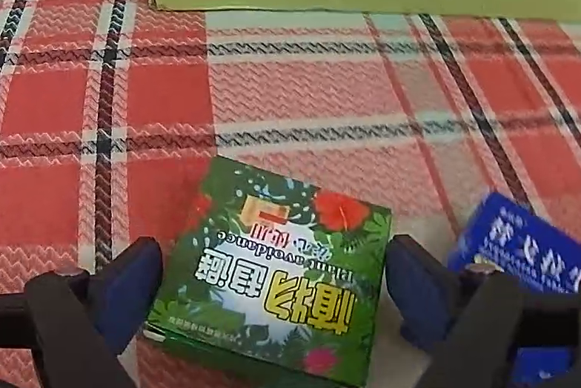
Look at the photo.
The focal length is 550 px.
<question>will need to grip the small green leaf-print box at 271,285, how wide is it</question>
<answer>5.4 cm</answer>
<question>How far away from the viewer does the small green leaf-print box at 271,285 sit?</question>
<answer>13.5 cm</answer>
